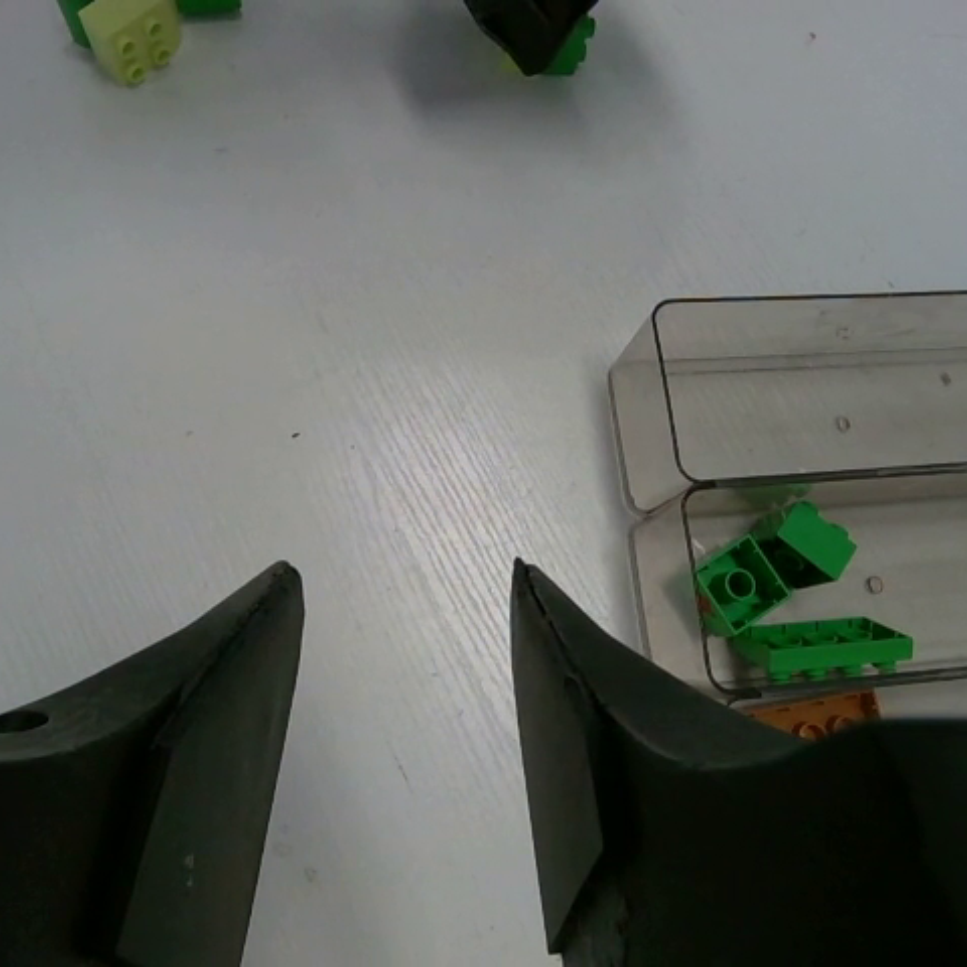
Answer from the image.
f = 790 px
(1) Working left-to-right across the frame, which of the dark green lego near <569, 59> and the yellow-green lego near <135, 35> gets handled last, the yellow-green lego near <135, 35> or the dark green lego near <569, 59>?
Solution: the dark green lego
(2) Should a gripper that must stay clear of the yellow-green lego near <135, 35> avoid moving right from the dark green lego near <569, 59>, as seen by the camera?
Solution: no
